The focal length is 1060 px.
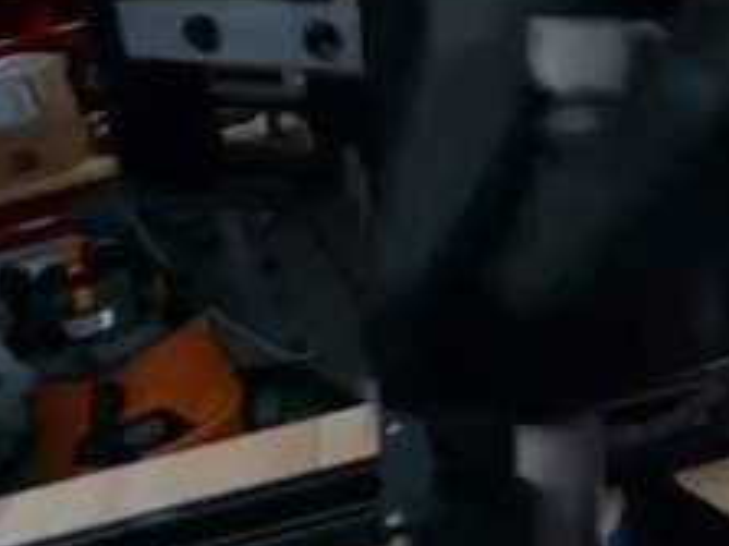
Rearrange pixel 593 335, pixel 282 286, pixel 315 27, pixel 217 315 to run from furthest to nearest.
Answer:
pixel 282 286 → pixel 217 315 → pixel 315 27 → pixel 593 335

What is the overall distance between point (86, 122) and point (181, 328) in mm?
572

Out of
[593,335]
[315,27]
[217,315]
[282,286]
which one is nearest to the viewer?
[593,335]

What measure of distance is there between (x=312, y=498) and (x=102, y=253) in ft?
6.886

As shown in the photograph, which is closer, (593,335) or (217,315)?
(593,335)

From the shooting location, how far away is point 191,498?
69.7 centimetres

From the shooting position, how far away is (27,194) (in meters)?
2.638

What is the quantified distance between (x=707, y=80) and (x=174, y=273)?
2713 millimetres

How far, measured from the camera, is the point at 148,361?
243.0 centimetres

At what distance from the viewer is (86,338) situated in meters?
2.488

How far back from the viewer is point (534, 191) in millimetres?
90

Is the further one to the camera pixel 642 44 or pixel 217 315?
pixel 217 315

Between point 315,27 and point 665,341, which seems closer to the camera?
point 665,341

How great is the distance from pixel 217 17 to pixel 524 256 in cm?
10.1

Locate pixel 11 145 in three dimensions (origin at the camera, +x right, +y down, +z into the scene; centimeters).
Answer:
(-81.6, -29.3, 262.4)

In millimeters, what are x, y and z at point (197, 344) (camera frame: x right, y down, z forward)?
(-383, 173, 2552)

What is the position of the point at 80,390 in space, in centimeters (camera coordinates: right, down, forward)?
(-60.2, 25.7, 235.1)

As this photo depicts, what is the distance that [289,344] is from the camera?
9.701 feet

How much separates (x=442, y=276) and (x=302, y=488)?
1.894ft

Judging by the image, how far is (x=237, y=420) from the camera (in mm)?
2576

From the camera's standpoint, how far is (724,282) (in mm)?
97

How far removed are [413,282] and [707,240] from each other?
0.029 m

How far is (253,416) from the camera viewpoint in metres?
2.684
